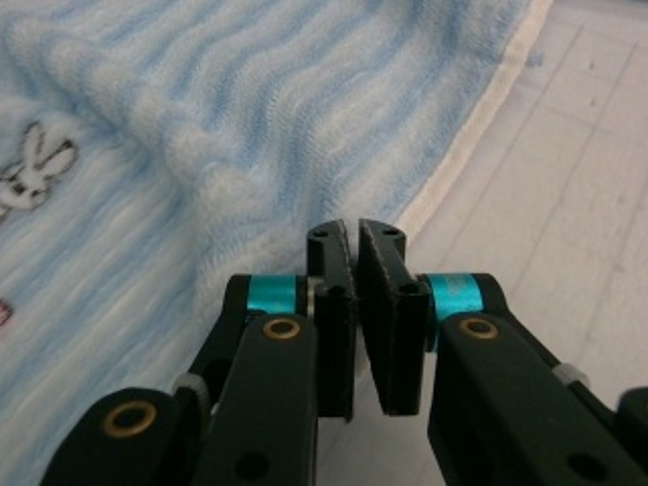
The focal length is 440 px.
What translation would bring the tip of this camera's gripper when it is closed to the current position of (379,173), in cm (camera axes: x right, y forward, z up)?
(1.3, 2.5, 3.0)

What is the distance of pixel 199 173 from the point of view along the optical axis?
0.392 feet

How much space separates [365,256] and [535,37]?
5.12 inches

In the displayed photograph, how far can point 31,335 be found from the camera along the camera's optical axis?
115 mm

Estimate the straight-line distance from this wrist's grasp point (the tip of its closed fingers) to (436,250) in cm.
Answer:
3.2

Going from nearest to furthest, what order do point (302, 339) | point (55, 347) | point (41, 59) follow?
point (302, 339), point (55, 347), point (41, 59)

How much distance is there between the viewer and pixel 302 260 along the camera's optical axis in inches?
4.17

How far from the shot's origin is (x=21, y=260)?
4.98 inches

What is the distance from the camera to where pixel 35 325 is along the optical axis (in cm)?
11.7

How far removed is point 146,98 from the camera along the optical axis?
14.7cm

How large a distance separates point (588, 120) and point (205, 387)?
0.150m

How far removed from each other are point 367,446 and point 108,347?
0.071 meters

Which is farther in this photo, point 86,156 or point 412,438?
point 86,156

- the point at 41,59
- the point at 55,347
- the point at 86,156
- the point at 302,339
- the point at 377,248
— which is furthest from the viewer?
the point at 41,59

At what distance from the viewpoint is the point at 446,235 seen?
12.8cm

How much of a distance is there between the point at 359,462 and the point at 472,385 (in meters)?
0.055

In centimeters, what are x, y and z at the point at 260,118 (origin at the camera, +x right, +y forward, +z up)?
(-2.2, 15.0, 4.3)

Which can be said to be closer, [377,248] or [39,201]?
[377,248]

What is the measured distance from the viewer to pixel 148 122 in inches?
5.51

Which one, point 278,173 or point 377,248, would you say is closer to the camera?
point 377,248

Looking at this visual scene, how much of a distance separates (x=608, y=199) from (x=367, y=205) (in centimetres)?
7.5

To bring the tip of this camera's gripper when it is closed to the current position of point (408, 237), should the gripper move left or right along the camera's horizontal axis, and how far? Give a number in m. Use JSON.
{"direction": "right", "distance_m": 0.020}

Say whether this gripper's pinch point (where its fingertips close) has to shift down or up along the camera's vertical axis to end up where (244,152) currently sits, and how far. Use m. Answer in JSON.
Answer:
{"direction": "up", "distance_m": 0.039}

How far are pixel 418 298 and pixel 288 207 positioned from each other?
0.056 m

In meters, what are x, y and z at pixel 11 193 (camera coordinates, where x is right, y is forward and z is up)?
(-0.096, 0.130, 0.015)

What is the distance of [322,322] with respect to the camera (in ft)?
0.255

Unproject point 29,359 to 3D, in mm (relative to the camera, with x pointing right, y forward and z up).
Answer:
(-78, 112, -31)
